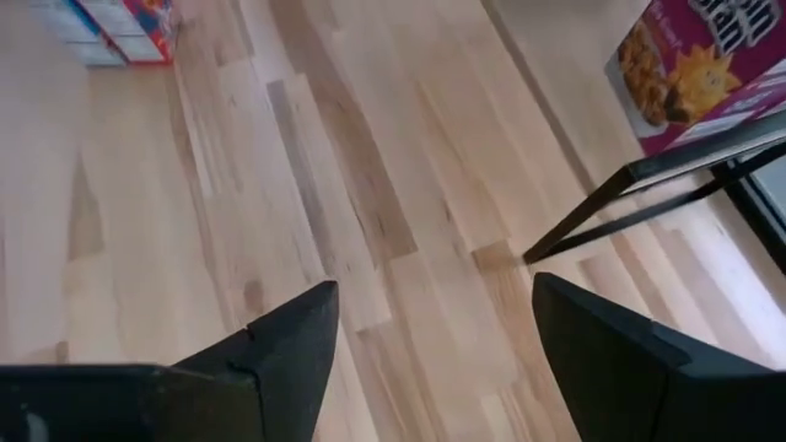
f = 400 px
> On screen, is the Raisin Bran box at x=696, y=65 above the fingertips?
yes
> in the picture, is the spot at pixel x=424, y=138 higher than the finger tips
yes
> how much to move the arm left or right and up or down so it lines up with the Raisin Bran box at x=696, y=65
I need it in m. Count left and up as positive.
(-0.135, 0.059)
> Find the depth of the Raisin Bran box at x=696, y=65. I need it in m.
0.194
